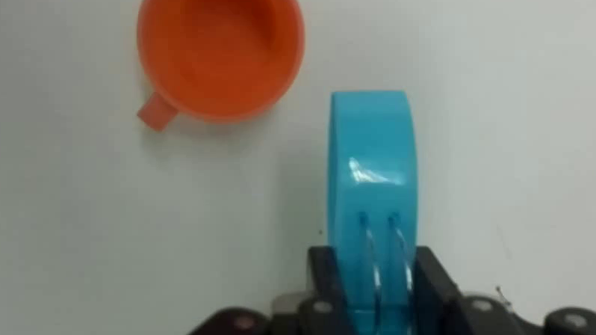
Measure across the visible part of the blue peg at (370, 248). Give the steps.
True size: about 2.3 cm
Edge pixels: (334, 250), (414, 247)
Apparent size = sqrt((414 - 334)^2 + (250 - 247)^2) = 80 px
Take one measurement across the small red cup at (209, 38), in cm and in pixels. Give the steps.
True size: about 5.8 cm
Edge pixels: (136, 40), (304, 37)
Apparent size = sqrt((304 - 136)^2 + (40 - 37)^2) = 168 px
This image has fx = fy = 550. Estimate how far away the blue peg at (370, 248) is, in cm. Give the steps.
Distance from the camera = focal length * true size / apparent size = 550 * 2.3 / 80 = 15.8 cm
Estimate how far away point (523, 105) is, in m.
0.242
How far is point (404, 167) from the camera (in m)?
0.163
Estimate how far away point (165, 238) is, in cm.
27.1
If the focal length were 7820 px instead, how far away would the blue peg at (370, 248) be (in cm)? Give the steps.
Distance from the camera = focal length * true size / apparent size = 7820 * 2.3 / 80 = 224.8 cm
